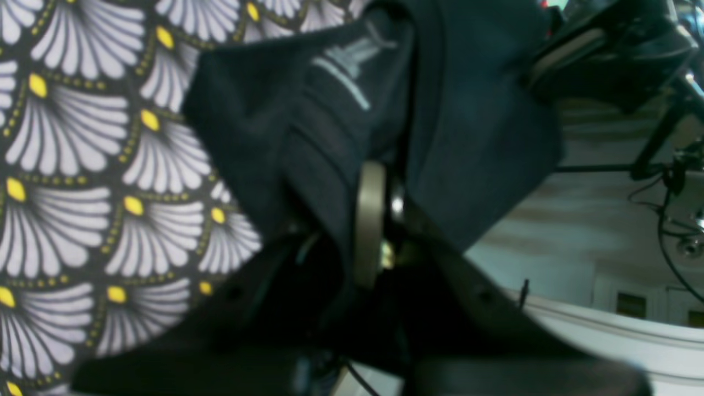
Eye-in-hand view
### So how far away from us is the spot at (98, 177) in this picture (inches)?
3.4

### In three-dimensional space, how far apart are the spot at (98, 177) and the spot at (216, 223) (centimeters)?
3.9

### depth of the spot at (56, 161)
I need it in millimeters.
80

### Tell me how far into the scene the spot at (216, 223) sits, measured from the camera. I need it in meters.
0.115

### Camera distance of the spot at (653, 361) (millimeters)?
217

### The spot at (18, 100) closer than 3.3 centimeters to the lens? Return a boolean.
False

